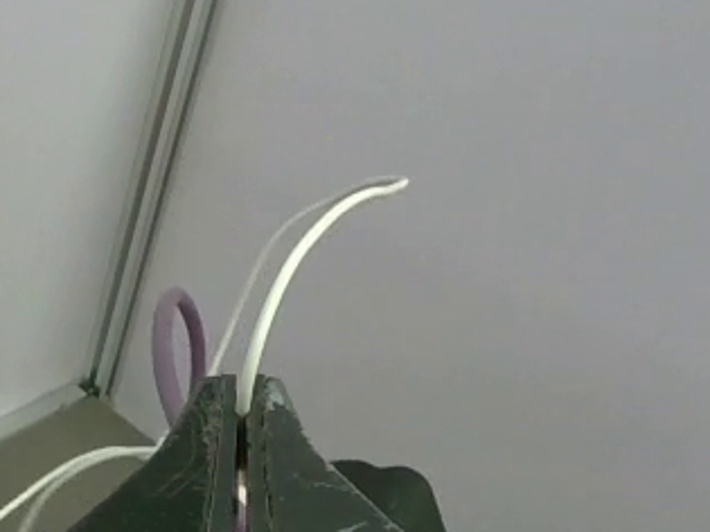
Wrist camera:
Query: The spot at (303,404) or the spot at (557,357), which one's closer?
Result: The spot at (557,357).
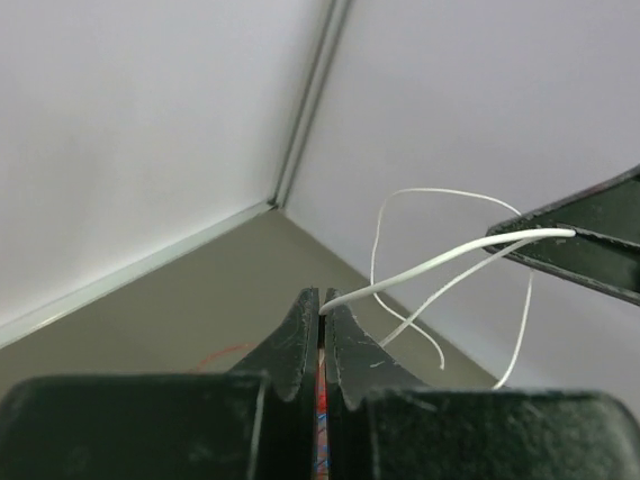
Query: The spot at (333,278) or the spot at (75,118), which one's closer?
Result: The spot at (75,118).
